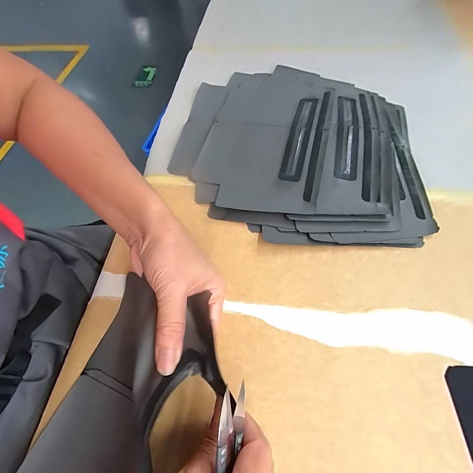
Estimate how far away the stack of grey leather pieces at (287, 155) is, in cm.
35.4
